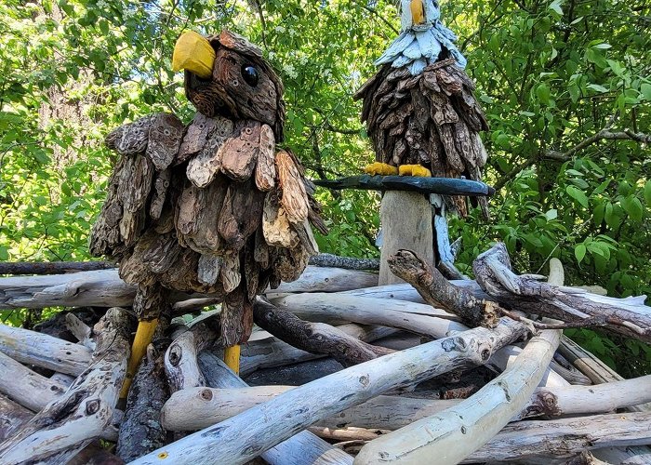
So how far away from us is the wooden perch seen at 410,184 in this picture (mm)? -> Approximately 2023 millimetres
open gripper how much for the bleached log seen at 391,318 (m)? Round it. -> Approximately 0.07 metres
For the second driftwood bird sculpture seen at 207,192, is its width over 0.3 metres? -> Yes
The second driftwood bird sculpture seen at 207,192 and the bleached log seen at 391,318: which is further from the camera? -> The bleached log
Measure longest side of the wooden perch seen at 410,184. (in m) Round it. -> Approximately 0.58 metres
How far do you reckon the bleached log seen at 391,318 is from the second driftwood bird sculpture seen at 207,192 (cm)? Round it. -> Approximately 73 centimetres
